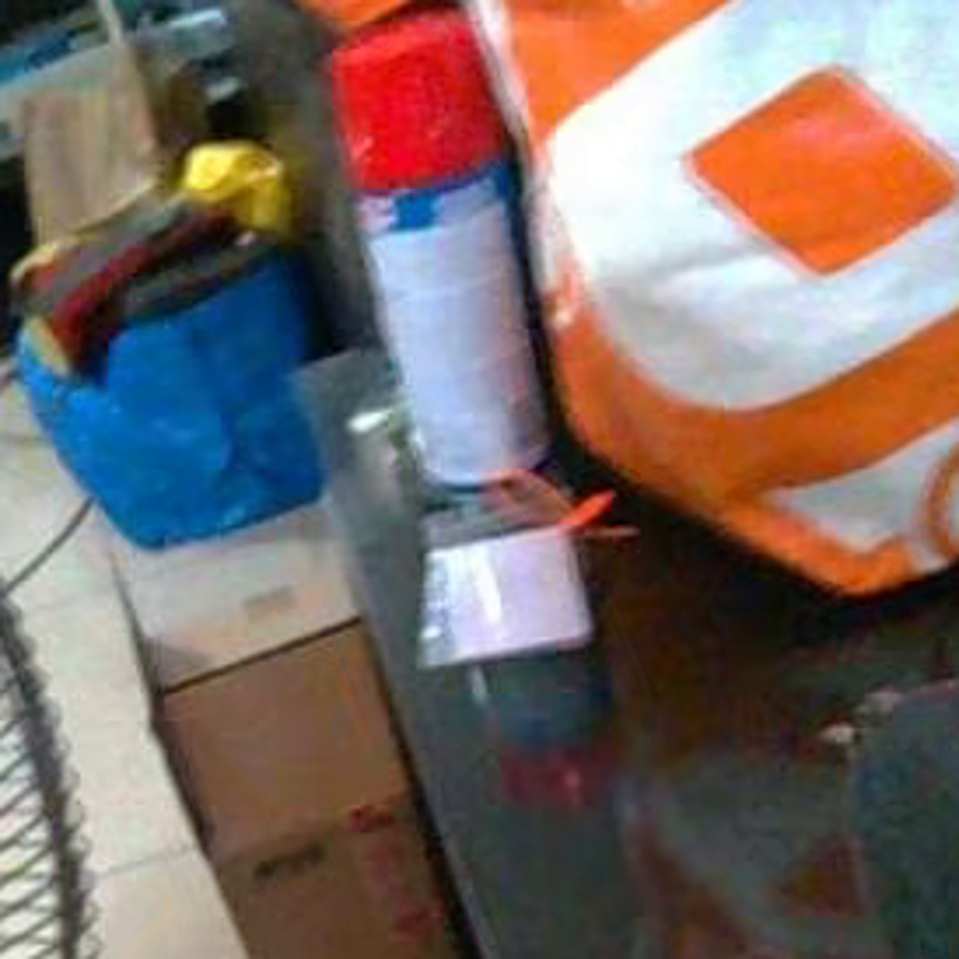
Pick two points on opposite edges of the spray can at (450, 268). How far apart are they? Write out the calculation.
True size ≈ 18.3 cm
Edge pixels: (399, 20), (494, 476)
Size in the image = √((494 - 399)² + (476 - 20)²) = 466 px
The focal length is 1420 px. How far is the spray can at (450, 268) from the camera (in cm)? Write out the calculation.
Depth = focal length · true size / size in the image = 1420 · 18.3 / 466 = 55.8 cm
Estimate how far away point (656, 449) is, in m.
0.495
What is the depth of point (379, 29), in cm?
53.4
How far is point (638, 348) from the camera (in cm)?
46.6
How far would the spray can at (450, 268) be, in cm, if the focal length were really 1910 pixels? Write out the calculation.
Depth = focal length · true size / size in the image = 1910 · 18.3 / 466 = 75.0 cm
